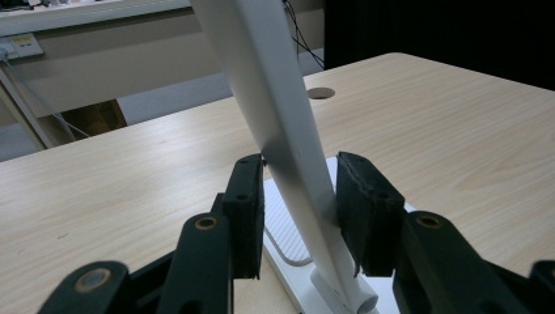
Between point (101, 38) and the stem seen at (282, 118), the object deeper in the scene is point (101, 38).
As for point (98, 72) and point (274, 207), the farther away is point (98, 72).
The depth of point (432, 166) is 28.8cm.
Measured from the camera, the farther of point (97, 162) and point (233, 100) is point (233, 100).
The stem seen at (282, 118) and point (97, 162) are 36.5cm apart.
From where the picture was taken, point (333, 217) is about 9.8cm away.
